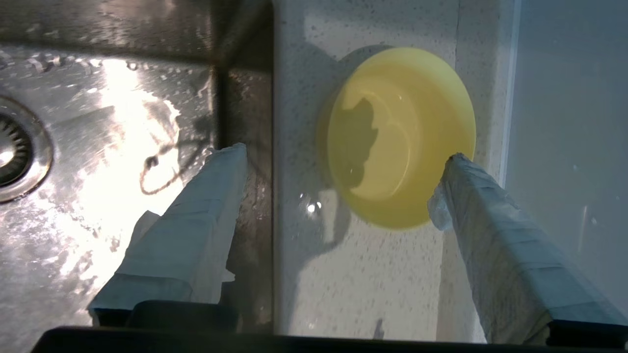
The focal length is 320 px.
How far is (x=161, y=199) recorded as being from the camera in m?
0.411
